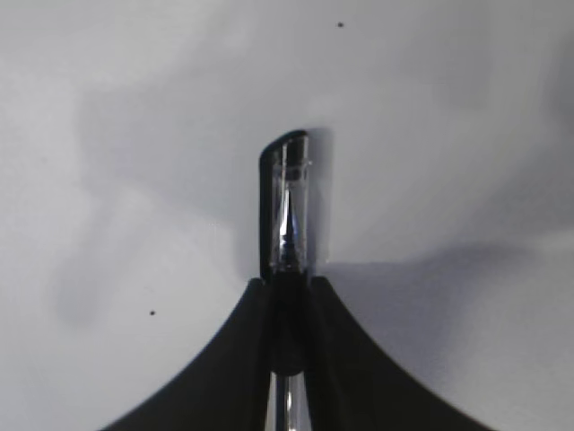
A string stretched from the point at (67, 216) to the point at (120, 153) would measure 2.6 cm.
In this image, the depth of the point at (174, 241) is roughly 13.0 cm.
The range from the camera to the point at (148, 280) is 13.4 cm.
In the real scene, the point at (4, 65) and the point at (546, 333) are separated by 16.8 cm, point to point.
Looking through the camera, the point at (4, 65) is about 12.3 cm away.
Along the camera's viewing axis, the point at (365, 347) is 8.3 cm out.
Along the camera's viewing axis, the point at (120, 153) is 12.5 cm out.
